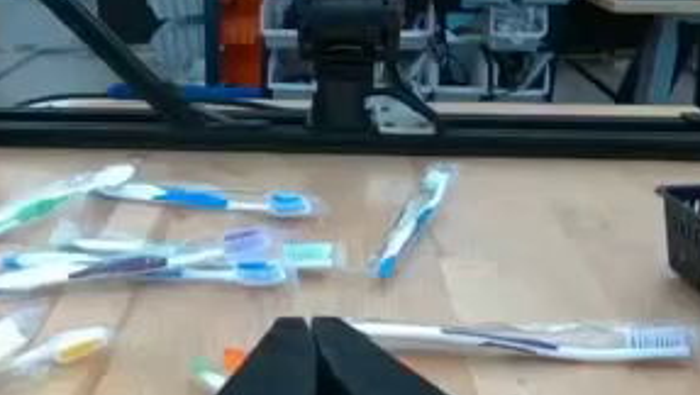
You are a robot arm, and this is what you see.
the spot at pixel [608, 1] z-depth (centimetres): 221.8
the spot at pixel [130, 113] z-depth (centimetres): 74.6
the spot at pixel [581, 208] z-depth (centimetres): 62.6
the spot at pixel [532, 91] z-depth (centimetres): 237.1
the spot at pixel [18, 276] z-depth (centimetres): 46.5
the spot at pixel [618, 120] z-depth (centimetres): 79.7
